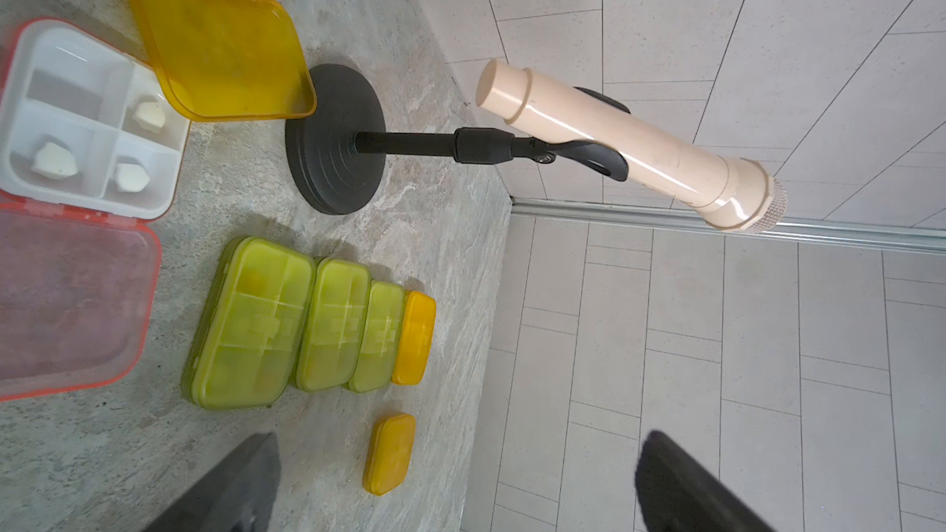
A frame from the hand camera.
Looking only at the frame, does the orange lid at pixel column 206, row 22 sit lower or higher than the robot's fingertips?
higher
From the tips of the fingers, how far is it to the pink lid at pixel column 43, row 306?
187mm
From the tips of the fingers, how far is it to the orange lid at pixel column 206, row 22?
226mm
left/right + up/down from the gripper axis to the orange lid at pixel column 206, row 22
130mm to the left; 77mm up
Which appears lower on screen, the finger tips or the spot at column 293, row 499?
the spot at column 293, row 499
